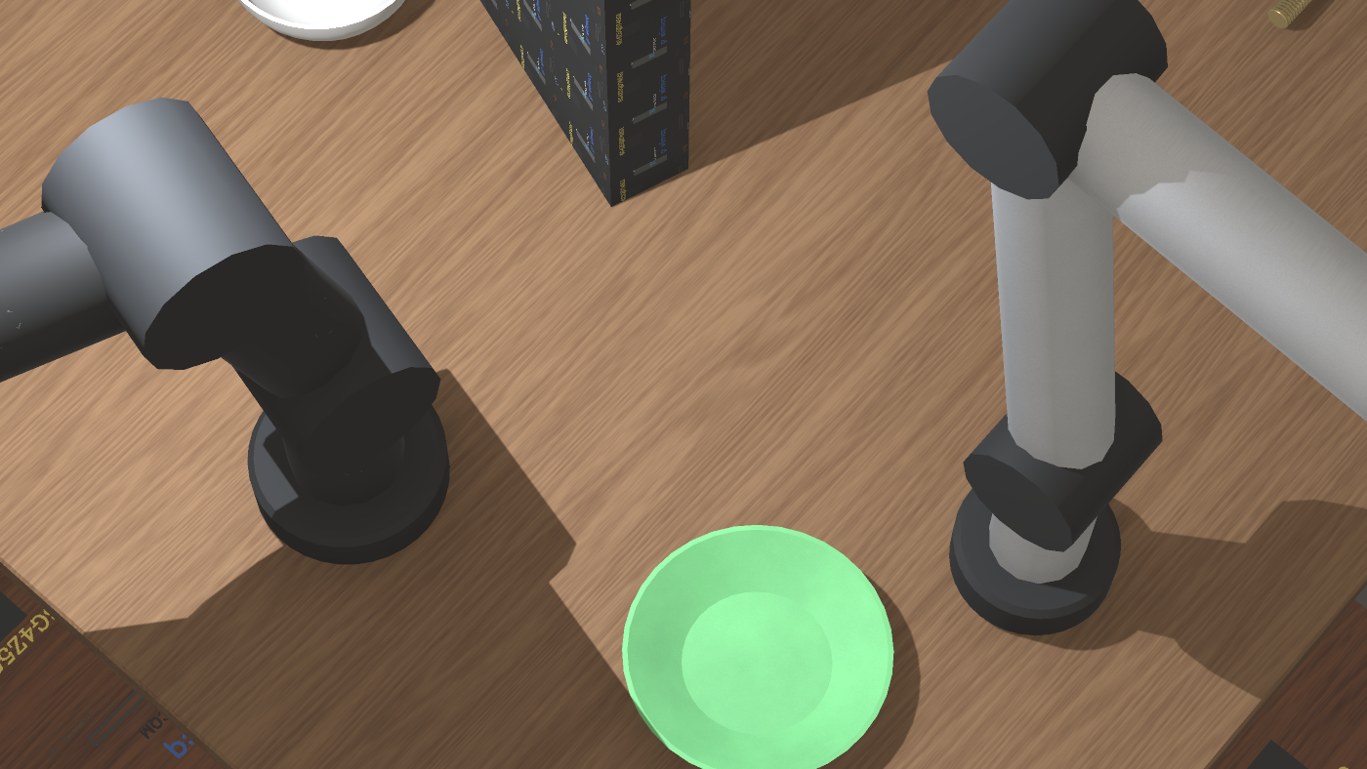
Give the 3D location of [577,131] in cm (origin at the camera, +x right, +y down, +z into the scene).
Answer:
(-6.5, -15.5, 187.2)

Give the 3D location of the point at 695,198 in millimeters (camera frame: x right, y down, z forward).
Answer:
(8, -115, 1889)

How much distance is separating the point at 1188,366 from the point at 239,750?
1.993 ft

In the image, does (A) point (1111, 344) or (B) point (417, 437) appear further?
(B) point (417, 437)

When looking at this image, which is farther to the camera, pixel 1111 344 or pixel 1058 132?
pixel 1111 344

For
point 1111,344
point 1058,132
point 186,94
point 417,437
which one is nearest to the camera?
point 1058,132

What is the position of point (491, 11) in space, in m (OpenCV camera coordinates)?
(-0.121, -0.236, 1.933)

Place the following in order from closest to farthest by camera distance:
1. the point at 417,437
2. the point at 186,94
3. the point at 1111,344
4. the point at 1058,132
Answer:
the point at 1058,132 → the point at 1111,344 → the point at 417,437 → the point at 186,94

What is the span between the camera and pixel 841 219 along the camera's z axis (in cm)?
188.4

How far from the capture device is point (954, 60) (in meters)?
1.349

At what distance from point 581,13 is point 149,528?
395 millimetres

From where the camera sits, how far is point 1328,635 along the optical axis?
8.312 feet

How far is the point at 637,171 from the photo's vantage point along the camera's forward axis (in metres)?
1.863

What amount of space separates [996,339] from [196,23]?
0.545m

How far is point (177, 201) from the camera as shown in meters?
1.417

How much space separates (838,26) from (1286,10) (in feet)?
0.926

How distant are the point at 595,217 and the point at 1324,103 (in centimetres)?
46.4

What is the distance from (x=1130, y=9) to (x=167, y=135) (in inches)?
17.76

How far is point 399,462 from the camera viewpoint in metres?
1.764

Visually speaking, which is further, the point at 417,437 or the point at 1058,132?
the point at 417,437

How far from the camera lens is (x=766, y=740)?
1.734 m

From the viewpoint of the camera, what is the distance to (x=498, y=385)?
1834mm

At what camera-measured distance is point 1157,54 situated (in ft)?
4.438
